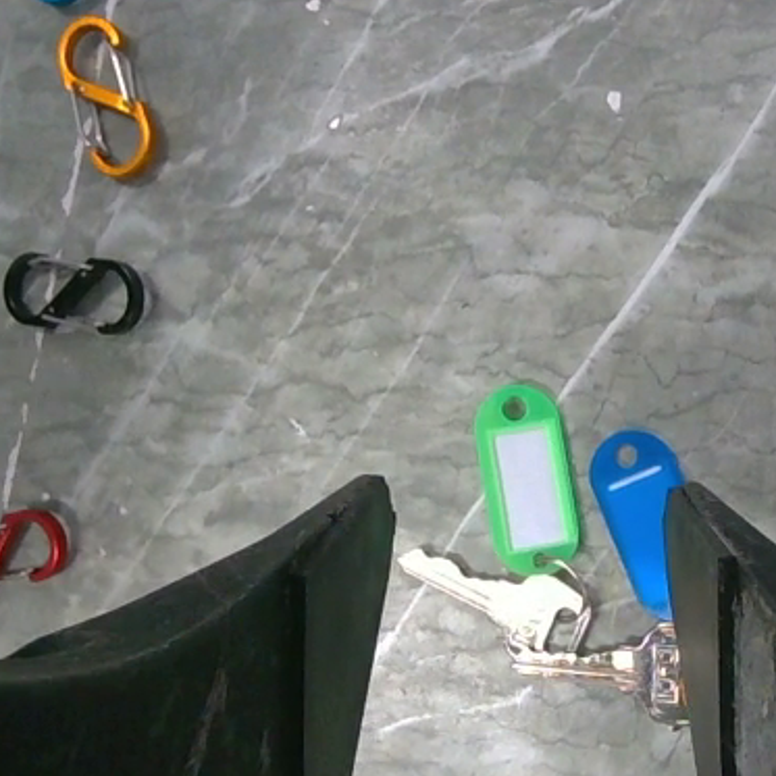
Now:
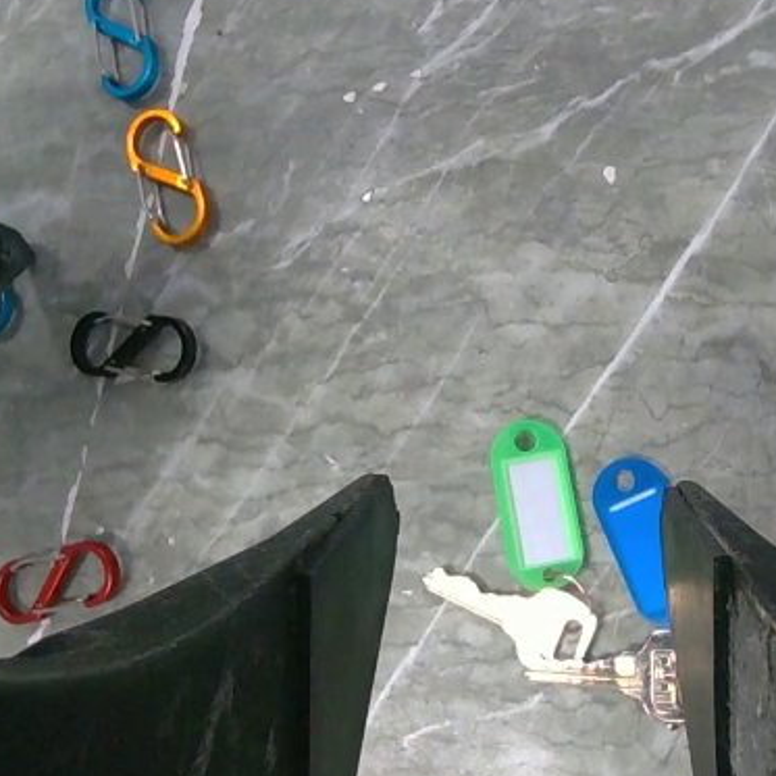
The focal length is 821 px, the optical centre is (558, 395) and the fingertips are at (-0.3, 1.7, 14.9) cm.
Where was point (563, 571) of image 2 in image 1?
[556, 556]
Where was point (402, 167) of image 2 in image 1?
[375, 89]
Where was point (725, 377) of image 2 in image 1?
[742, 340]
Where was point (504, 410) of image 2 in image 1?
[491, 373]
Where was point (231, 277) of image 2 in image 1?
[182, 215]
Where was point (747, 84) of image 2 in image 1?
out of view
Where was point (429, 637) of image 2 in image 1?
[407, 623]
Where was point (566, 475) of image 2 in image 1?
[560, 448]
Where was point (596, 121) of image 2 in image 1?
[599, 37]
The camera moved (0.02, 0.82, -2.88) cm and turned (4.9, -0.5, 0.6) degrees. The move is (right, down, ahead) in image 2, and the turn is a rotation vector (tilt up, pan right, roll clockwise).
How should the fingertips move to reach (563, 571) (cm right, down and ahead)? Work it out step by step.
In image 1: (556, 556)
Lens distortion: small
With the camera's turn undone = (556, 556) rotated by (-4.9, 0.5, -0.6) degrees = (565, 630)
Parallax in y = 630 − 571 = 59 px
Pixels from centre = 630 − 395 = 235 px
Depth = (focal length × move down − pixels from centre × move ahead) / parallax = (821 × 0.82 − 235 × (-2.88)) / 59 = (673.22 − (-676.8)) / 59 = 1350.02 / 59 = 22.9 cm
Right of the camera = (x − centre x) × depth / focal length = (563 − 558) × 22.9 / 821 = 0.1 cm
Down from the camera = (y − centre y) × depth / focal length = (571 − 395) × 22.9 / 821 = 4.9 cm
Offset = (right, down, depth) − fingertips = (0.1, 4.9, 22.9) − (-0.3, 1.7, 14.9) = (0.4, 3.2, 8.0) cm
Between the fingers? no
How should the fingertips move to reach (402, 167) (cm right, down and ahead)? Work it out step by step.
In image 1: (375, 89)
Lens distortion: small, but the point shifts too little to triangulate reliably
Depth by eye ≈ 26.1 cm
Right of the camera = (x − centre x) × depth / focal length = (402 − 558) × 26.1 / 821 = -5.0 cm
Down from the camera = (y − centre y) × depth / focal length = (167 − 395) × 26.1 / 821 = -7.2 cm
Offset = (right, down, depth) − fingertips = (-5.0, -7.2, 26.1) − (-0.3, 1.7, 14.9) = (-4.7, -8.9, 11.2) cm
Between the fingers? no
